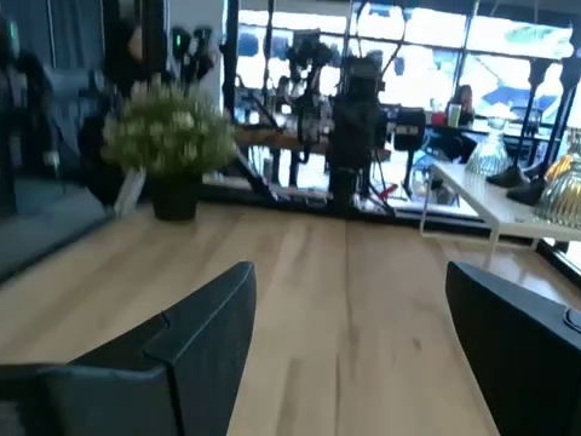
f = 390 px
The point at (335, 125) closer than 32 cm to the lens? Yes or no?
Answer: no
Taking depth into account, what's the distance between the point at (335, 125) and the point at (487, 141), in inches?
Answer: approximately 10.3 in
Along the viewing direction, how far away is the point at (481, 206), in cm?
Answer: approximately 42.5 cm
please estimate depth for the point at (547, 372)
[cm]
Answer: approximately 6.5 cm
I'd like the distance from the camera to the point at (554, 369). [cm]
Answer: approximately 6.3 cm
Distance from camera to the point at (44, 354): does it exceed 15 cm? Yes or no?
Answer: yes
